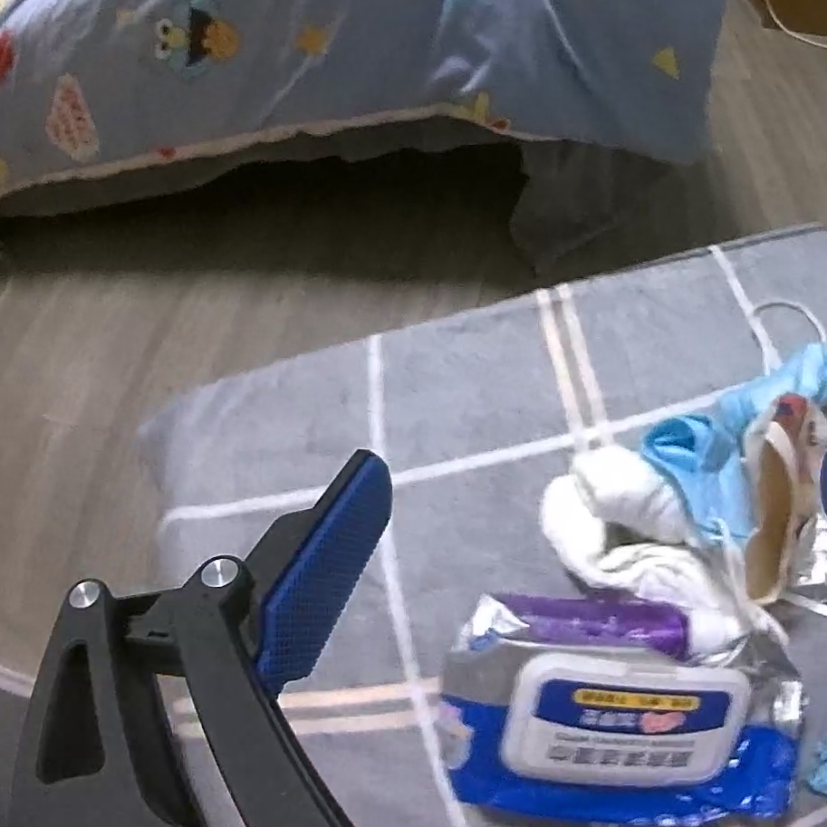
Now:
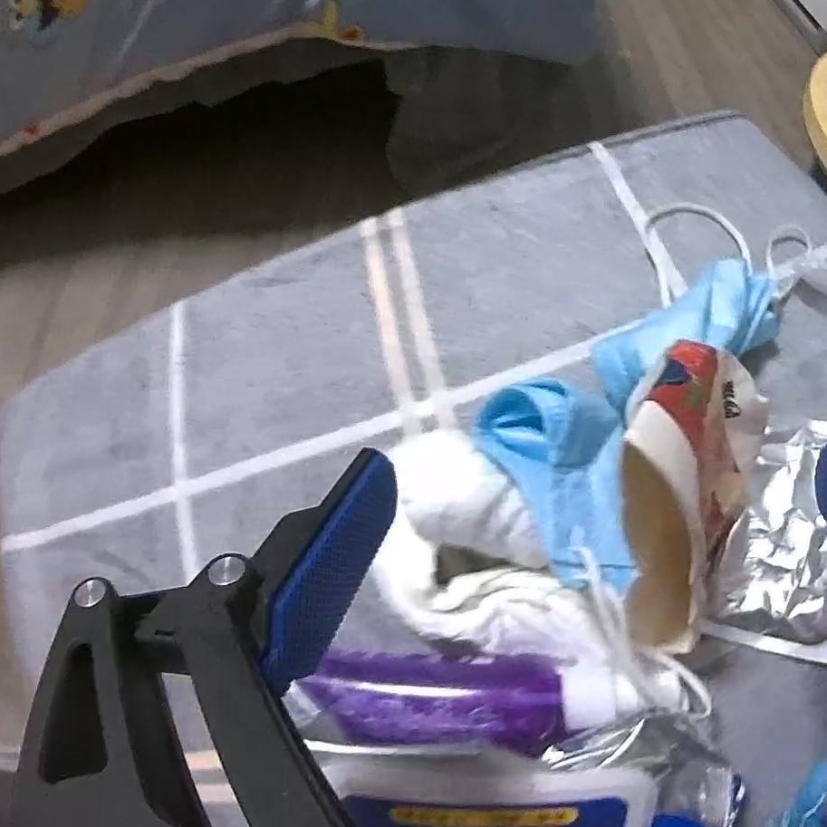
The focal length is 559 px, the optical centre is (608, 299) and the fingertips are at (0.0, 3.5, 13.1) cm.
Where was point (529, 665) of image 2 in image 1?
[665, 608]
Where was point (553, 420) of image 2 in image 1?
[702, 439]
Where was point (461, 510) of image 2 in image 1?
[633, 495]
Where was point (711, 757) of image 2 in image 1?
[789, 671]
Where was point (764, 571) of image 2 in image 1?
[825, 557]
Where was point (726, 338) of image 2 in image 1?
[811, 395]
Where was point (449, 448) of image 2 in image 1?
[624, 456]
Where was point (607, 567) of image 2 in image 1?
[733, 535]
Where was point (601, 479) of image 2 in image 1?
[726, 480]
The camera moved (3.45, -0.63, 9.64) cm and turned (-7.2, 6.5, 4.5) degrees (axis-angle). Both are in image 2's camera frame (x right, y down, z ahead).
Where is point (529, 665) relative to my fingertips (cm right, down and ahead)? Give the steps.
Same point in image 1: (665, 608)
Lens distortion: too large to triangulate
Depth ≈ 14.7 cm
Right of the camera ≈ -2.5 cm
Down from the camera ≈ 11.5 cm
From the fingertips = (right, down, depth) − fingertips = (-2.5, 11.5, 14.7) − (0.0, 3.5, 13.1) = (-2.5, 8.0, 1.6) cm
Would the fingertips close on that exact spot? no
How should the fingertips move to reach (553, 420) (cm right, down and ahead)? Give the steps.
Same point in image 1: (702, 439)
Lens distortion: small
Corrected for the turn = (702, 439) rotated by (7.2, -6.5, -4.5) degrees = (644, 360)
Disparity in x = 644 − 553 = 91 px
Pixels from centre = 644 − 608 = 36 px
Depth = (focal length × move right − pixels from centre × move ahead) ÷ disparity = (559 × 3.45 − 36 × 9.64) ÷ 91 = (1928.55 − 347.04) ÷ 91 = 1581.51 ÷ 91 = 17.4 cm
Right of the camera = (x − centre x) × depth ÷ focal length = (553 − 608) × 17.4 ÷ 559 = -1.7 cm
Down from the camera = (y − centre y) × depth ÷ focal length = (420 − 299) × 17.4 ÷ 559 = 3.8 cm
From the fingertips = (right, down, depth) − fingertips = (-1.7, 3.8, 17.4) − (0.0, 3.5, 13.1) = (-1.7, 0.3, 4.3) cm
Would the fingertips close on that exact spot? no
